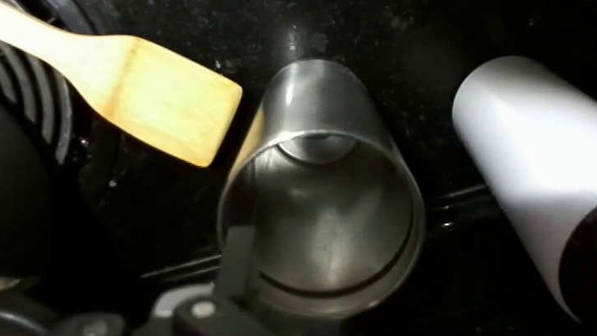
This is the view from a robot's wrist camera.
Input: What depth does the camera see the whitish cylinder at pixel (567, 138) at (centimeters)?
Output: 26.0
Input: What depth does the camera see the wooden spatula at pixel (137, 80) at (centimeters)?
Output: 36.8
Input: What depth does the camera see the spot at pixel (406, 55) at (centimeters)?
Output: 39.1
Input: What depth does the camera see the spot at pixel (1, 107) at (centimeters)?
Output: 36.5
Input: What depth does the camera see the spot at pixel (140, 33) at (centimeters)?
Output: 38.2
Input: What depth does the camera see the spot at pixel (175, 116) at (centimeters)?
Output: 37.6
